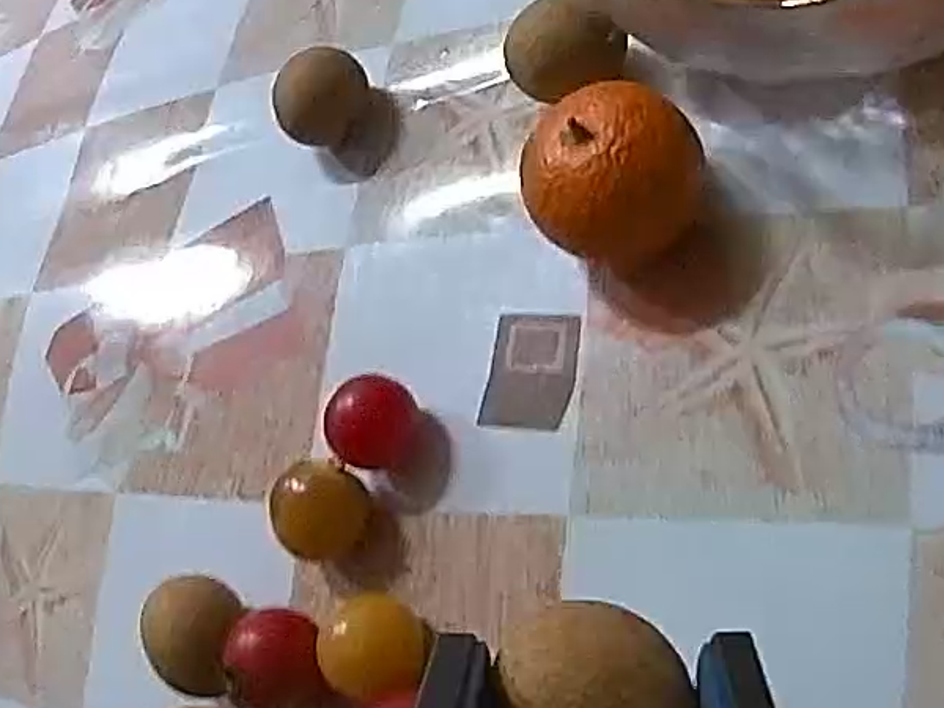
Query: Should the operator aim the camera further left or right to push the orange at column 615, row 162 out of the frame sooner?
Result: left
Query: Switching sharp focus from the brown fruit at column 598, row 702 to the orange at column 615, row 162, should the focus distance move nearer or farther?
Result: farther
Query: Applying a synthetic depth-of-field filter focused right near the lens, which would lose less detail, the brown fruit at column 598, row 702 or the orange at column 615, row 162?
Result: the brown fruit
